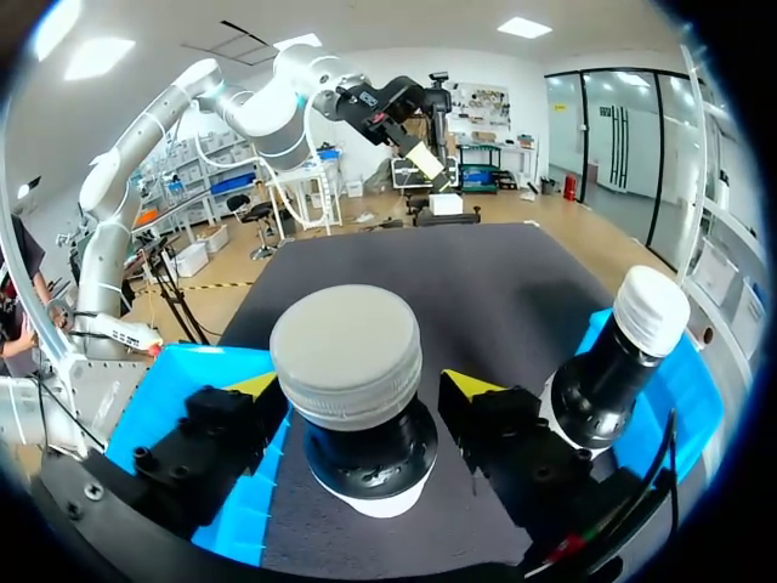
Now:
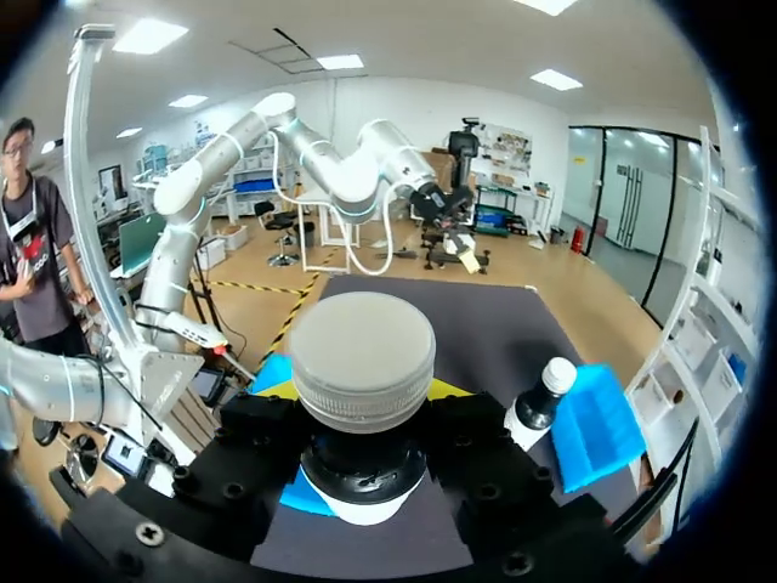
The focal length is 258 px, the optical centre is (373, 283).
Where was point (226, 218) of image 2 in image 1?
[206, 221]
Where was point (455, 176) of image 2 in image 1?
[431, 134]
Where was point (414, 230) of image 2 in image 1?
[398, 199]
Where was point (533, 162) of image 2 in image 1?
[513, 115]
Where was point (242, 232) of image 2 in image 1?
[222, 232]
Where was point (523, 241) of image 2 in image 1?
[514, 195]
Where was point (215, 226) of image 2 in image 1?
[195, 232]
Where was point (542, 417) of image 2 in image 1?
[619, 421]
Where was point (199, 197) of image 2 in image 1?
[122, 184]
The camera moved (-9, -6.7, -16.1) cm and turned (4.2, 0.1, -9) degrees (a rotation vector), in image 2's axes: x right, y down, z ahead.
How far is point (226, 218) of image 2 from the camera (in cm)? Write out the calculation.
In image 1: (206, 221)
Lens distortion: too large to triangulate
Depth by eye ≈ 406.2 cm
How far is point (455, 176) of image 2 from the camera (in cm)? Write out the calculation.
In image 1: (431, 134)
Lens distortion: too large to triangulate
Depth by eye ≈ 239.1 cm
